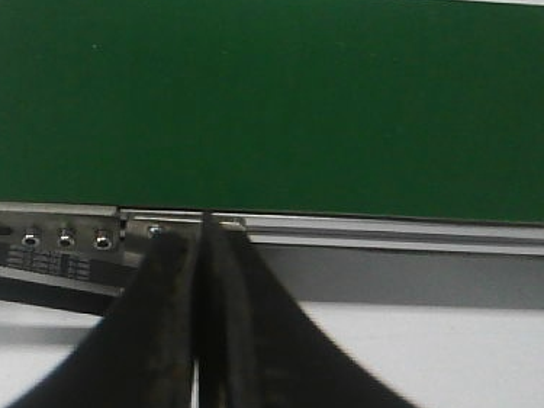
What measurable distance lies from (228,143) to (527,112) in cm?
15.0

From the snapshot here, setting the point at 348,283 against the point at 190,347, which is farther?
the point at 348,283

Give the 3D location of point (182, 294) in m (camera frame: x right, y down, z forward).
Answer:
(-0.012, 0.012, 0.100)

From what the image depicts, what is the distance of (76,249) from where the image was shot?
11.39 inches

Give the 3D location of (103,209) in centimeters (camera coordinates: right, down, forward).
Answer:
(-6.8, 0.3, 28.5)

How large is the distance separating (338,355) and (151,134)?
242 millimetres

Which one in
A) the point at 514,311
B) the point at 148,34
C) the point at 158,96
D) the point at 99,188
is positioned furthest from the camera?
the point at 514,311

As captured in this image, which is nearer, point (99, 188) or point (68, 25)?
point (99, 188)

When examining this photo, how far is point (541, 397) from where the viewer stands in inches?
13.87

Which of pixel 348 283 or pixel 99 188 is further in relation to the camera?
pixel 348 283

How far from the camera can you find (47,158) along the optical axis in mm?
295

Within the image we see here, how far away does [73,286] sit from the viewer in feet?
0.94

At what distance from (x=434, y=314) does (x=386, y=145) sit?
0.09 meters

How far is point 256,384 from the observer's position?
0.08 meters

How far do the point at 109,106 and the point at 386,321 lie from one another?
0.17 meters

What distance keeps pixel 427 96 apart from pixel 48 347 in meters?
0.21

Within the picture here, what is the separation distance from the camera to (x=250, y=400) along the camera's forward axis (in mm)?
76

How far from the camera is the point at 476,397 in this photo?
1.135 feet

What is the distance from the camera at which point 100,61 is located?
0.33 m

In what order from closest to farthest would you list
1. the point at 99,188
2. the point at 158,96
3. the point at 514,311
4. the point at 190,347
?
the point at 190,347, the point at 99,188, the point at 158,96, the point at 514,311

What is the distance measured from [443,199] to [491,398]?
0.314 ft

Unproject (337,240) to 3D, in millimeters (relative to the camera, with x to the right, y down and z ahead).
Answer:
(28, 15, 316)

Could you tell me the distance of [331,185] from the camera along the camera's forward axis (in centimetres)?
31.4
